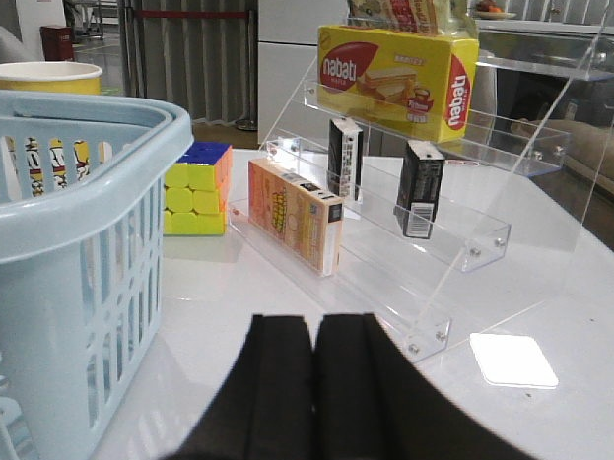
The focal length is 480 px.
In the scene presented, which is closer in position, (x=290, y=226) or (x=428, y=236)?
(x=428, y=236)

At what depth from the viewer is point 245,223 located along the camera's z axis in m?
0.601

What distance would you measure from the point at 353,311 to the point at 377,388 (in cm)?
37.0

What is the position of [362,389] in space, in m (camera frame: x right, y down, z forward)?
(0.010, 0.029, 0.088)

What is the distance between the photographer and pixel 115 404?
12.43 inches

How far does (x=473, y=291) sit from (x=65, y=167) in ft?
1.286

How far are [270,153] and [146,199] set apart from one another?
30.5 centimetres

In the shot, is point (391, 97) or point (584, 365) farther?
point (391, 97)

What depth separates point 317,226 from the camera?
0.476 meters

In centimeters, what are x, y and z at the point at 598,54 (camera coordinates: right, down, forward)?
(22.0, -13.3, 36.8)

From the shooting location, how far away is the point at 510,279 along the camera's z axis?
52.2 centimetres

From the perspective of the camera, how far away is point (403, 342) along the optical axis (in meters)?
0.415

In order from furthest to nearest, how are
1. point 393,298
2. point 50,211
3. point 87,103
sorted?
point 393,298 > point 87,103 > point 50,211

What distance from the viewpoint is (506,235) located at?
39.3cm

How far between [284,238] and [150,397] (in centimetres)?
23.4

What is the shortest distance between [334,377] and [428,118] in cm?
39.8

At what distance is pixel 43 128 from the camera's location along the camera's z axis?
0.369m

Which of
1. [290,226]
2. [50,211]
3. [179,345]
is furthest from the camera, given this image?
[290,226]

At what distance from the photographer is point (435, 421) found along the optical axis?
7.6 cm

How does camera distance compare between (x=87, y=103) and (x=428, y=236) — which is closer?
(x=87, y=103)

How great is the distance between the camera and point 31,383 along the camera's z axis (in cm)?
23.5

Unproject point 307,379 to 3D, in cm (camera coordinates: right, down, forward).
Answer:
(0.0, 2.7, 8.9)

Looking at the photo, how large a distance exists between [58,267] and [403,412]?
7.21 inches
